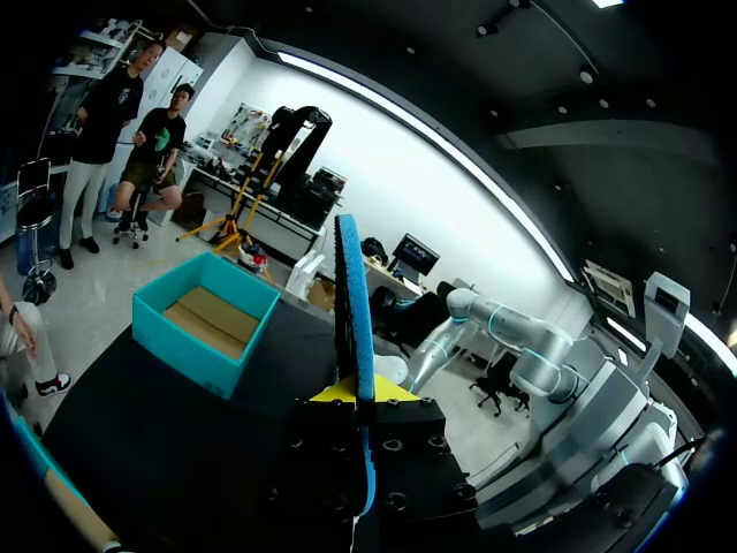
**does the spot at pixel (x=479, y=191) exceed 2 m in distance from the camera**
Yes.

**depth of the spot at pixel (x=267, y=286)
No need to be exact.**
0.7 m.

**What distance separates the spot at pixel (x=384, y=280) from the camera? No need to be exact.**
3.2 m.

**Distance of the spot at pixel (x=424, y=210) from camera < 4 m?**
Yes.

**For this image, is the spot at pixel (x=389, y=260) less than 7 m away from the camera?**
Yes.

**Find the distance between the spot at pixel (x=267, y=286) and the spot at pixel (x=389, y=260). No need to be exact.**
2.7 m.

**Tell me how far into the scene the spot at pixel (x=399, y=336) sits, measured from the camera. No need to be exact.**
2.7 m.

**Estimate the distance between the camera and the spot at pixel (x=162, y=350). No need to be exact.**
0.4 m.

